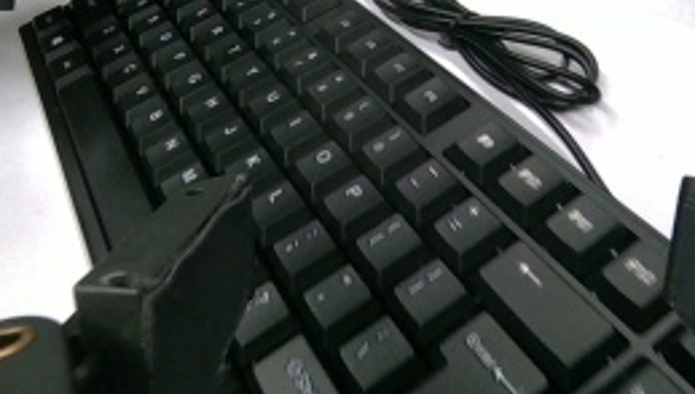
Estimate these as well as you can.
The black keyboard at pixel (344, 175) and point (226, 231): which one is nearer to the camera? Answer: point (226, 231)
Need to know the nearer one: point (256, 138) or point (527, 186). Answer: point (527, 186)
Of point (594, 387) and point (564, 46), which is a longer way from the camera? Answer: point (564, 46)
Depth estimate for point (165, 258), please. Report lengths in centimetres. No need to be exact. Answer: 7
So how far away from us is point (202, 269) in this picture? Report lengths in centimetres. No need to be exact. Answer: 7
